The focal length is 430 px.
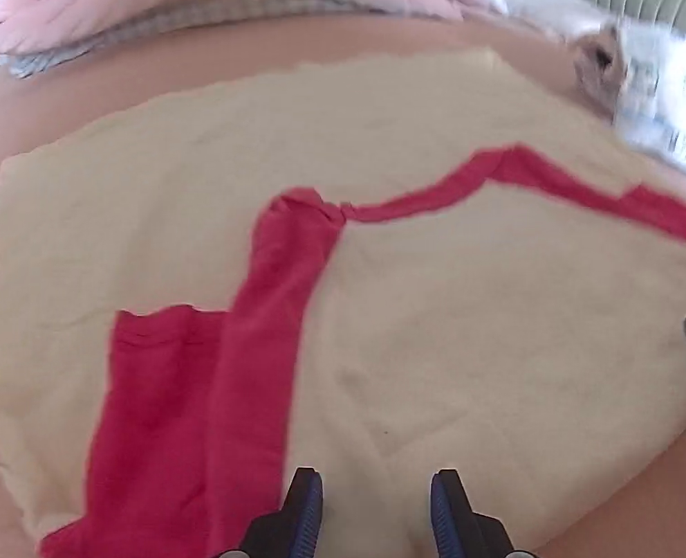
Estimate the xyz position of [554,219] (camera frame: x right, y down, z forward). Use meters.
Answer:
(0.130, -0.043, 0.244)

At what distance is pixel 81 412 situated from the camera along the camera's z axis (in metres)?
0.159

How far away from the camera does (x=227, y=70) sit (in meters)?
0.436

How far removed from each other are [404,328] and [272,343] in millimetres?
56

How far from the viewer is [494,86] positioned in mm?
400

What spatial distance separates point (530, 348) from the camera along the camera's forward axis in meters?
0.175

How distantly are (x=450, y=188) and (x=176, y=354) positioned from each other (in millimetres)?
184

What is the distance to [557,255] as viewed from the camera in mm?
220

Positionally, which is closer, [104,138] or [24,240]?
[24,240]

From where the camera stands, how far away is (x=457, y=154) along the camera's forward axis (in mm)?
292

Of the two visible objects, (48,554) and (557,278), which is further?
(557,278)

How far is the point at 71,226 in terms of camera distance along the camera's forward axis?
25.4cm

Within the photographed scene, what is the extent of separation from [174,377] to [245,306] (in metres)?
0.043

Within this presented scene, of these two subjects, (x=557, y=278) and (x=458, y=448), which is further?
(x=557, y=278)

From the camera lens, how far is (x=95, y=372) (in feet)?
0.567

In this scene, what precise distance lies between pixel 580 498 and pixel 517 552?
0.087m

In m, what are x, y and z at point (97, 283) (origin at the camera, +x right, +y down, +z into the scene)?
(-0.137, -0.004, 0.213)

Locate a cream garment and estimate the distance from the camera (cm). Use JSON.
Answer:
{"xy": [449, 325], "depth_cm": 18.3}
